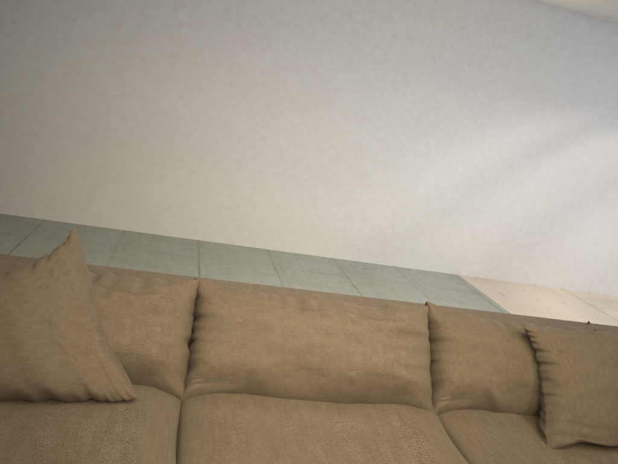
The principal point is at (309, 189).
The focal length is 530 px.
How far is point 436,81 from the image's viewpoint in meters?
4.55

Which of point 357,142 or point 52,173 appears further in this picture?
point 357,142

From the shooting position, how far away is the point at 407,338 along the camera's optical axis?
1708 mm

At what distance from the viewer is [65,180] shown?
13.4 feet

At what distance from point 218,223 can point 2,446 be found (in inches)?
128

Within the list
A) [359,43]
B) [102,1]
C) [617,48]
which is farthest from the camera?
[617,48]

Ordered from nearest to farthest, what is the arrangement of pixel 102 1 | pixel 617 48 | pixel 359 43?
pixel 102 1, pixel 359 43, pixel 617 48

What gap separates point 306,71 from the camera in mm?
4305

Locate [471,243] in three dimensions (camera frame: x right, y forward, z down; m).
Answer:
(1.50, 4.93, 0.49)

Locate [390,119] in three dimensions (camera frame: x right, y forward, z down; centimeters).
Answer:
(69, 453, -59)

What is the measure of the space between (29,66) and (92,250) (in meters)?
1.44

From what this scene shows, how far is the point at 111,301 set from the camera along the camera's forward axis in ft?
4.86

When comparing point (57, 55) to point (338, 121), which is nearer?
point (57, 55)

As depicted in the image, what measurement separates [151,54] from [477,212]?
10.2 feet

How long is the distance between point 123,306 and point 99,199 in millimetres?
2915

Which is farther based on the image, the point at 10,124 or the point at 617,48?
the point at 617,48

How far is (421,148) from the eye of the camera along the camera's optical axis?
4646 millimetres

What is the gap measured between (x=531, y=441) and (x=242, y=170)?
3124 mm

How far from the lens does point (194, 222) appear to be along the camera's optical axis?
172 inches

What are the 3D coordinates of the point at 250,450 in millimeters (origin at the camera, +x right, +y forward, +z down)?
(-145, 1327, 647)

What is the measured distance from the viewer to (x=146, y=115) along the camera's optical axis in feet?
13.5

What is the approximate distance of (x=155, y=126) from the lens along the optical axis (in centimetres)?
415

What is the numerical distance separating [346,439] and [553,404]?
2.32 feet
